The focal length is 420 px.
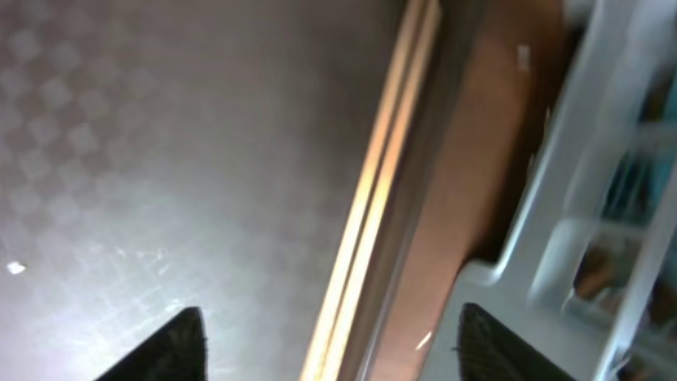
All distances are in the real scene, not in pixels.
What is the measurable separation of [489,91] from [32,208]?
0.24 metres

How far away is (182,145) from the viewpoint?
207 millimetres

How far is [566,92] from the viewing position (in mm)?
205

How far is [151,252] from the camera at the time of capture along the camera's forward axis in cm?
20.8

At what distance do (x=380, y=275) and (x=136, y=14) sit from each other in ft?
0.59

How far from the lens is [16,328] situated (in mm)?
200

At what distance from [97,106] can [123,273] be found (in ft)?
0.27

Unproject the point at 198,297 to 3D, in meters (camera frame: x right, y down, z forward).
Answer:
(-0.072, 0.055, 0.214)

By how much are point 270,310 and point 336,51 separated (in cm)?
14.0

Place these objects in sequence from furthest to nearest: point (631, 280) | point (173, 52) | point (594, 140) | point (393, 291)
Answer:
point (393, 291)
point (173, 52)
point (594, 140)
point (631, 280)

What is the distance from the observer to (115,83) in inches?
7.86

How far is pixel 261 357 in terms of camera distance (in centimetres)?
22.1

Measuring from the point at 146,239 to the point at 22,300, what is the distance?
2.53 inches

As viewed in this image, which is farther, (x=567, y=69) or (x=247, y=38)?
(x=567, y=69)

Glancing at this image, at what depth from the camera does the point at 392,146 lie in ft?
0.73

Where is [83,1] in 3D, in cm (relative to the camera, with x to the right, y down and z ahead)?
(-12.0, -8.9, 19.5)

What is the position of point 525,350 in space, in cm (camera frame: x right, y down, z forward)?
(3.4, 2.9, 7.6)

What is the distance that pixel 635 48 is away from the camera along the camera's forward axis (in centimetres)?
17.8

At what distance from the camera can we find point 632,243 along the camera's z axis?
0.15 meters

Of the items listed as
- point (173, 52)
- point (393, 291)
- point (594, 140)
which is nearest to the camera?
point (594, 140)

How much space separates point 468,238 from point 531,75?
9.8 cm

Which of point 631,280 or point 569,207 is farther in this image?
point 569,207

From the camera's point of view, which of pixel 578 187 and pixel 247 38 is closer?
pixel 578 187
